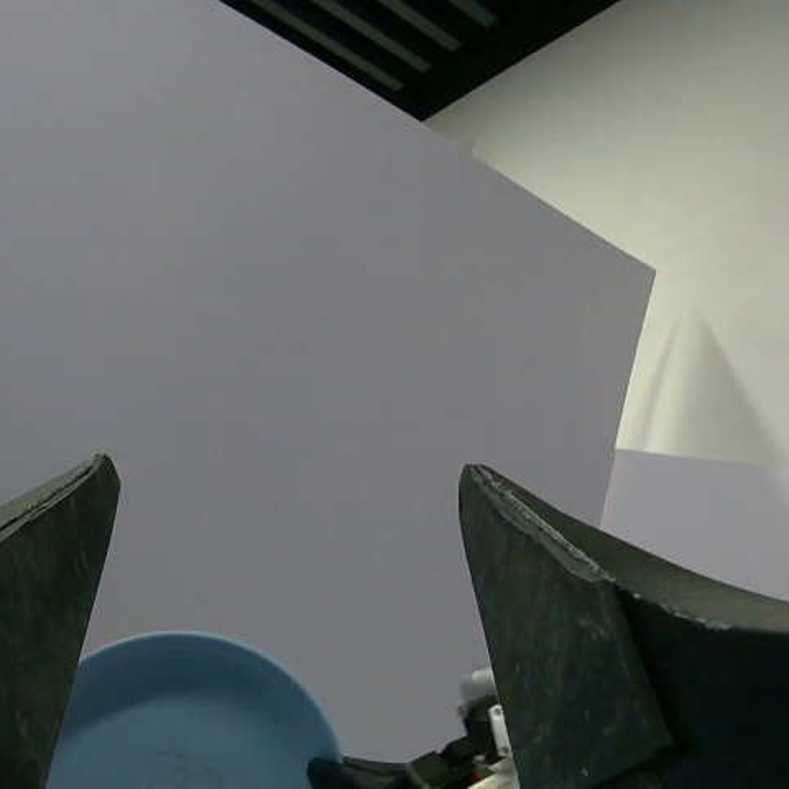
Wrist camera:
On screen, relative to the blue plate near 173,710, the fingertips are higher.
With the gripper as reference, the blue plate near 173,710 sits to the left.
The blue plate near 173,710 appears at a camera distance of 37.5 centimeters.
